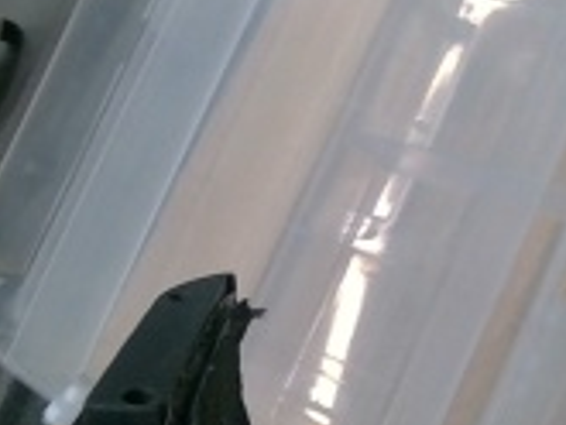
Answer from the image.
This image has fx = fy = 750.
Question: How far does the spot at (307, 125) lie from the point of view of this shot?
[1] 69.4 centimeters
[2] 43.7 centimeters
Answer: [2] 43.7 centimeters

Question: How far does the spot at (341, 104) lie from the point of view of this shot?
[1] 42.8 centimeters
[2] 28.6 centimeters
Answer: [1] 42.8 centimeters

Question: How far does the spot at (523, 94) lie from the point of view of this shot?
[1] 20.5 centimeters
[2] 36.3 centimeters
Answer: [2] 36.3 centimeters

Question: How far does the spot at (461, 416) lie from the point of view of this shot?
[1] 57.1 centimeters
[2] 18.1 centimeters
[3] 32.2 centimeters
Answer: [3] 32.2 centimeters

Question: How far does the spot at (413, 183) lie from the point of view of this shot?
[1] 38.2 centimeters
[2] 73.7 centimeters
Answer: [1] 38.2 centimeters

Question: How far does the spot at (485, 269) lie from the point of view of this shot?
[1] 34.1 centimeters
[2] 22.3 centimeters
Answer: [1] 34.1 centimeters

